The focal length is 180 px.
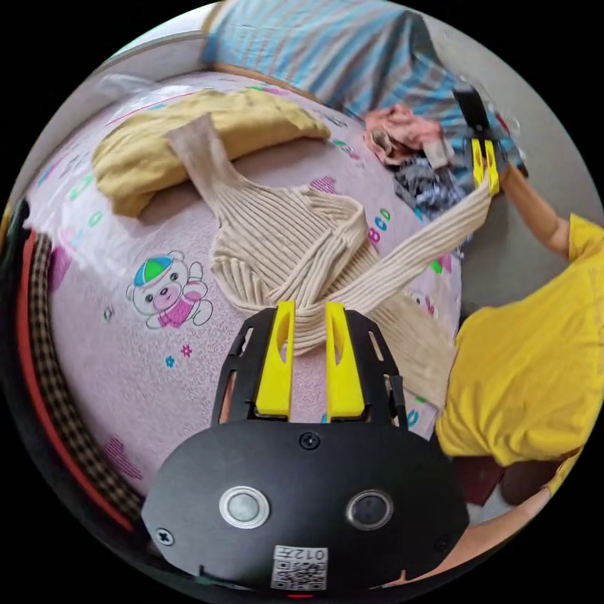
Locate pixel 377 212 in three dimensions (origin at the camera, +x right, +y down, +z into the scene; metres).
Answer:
(0.207, -0.266, 0.436)

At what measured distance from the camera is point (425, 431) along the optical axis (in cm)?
33.9

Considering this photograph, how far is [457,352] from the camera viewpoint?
40.9cm

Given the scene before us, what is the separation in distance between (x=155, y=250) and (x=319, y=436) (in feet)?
1.092

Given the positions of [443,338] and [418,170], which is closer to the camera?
[443,338]

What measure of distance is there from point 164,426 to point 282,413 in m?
0.263

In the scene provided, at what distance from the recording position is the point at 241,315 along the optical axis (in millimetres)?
254

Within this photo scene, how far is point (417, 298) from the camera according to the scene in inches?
16.23

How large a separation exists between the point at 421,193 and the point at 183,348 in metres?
0.872

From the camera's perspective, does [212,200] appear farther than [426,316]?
No

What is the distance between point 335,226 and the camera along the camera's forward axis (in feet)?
1.126

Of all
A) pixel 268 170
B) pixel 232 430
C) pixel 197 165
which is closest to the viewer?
pixel 232 430

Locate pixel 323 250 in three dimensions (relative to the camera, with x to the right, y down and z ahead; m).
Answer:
(0.033, -0.103, 0.309)

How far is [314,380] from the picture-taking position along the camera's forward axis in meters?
0.273

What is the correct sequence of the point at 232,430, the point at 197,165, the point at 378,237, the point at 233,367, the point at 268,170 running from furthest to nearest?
the point at 378,237 → the point at 268,170 → the point at 197,165 → the point at 233,367 → the point at 232,430

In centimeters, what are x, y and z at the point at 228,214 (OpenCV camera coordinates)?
(-13.2, -16.1, 26.8)

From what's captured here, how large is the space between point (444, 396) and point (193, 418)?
57.2cm

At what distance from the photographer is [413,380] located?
331mm

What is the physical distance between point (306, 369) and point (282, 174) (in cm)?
41.8

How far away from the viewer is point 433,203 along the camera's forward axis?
1.742ft

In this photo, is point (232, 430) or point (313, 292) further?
point (313, 292)

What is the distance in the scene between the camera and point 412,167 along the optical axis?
0.506 metres

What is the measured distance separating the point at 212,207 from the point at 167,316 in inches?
7.79
